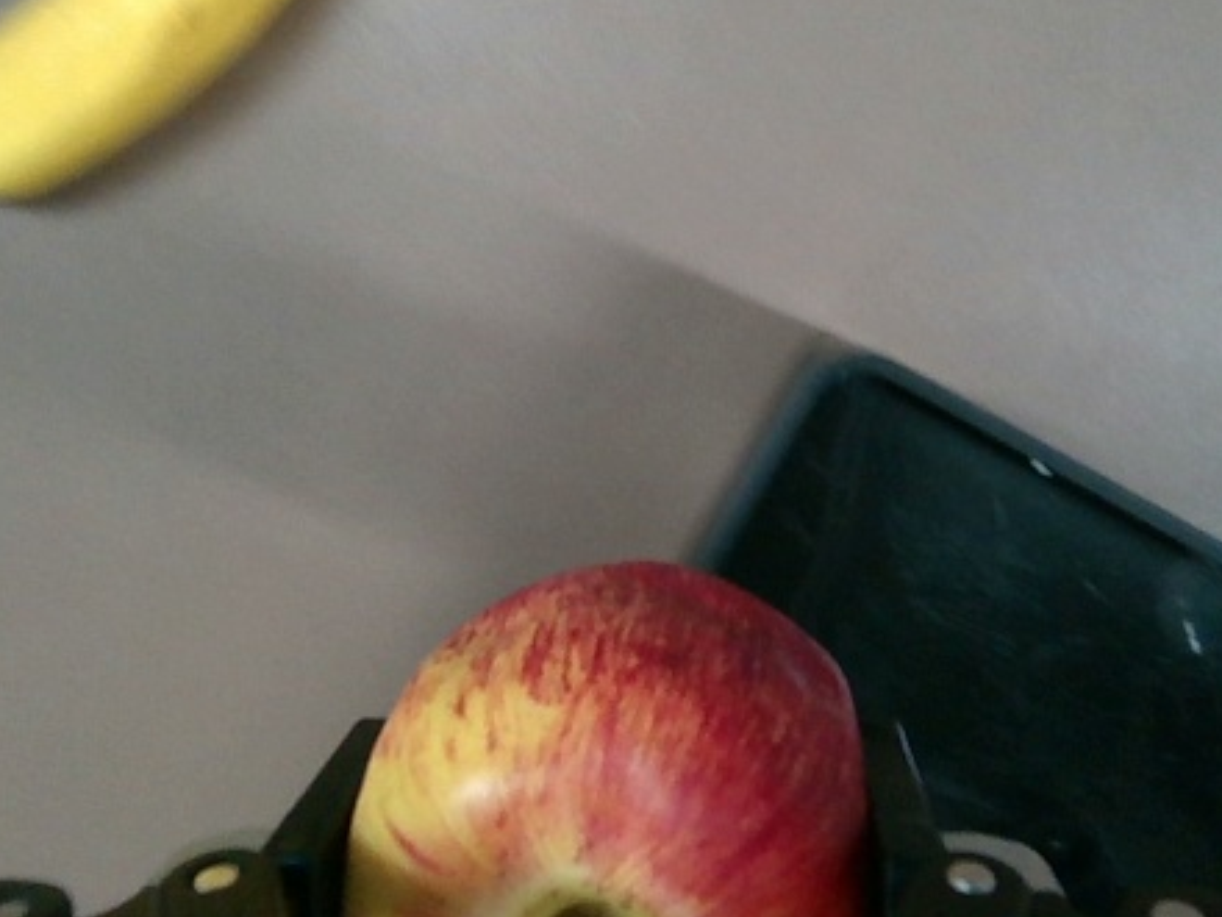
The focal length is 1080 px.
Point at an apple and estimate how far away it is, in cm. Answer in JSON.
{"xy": [612, 818], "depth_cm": 12.0}
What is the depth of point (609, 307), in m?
0.322
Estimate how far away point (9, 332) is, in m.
0.336
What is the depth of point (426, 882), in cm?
12.2
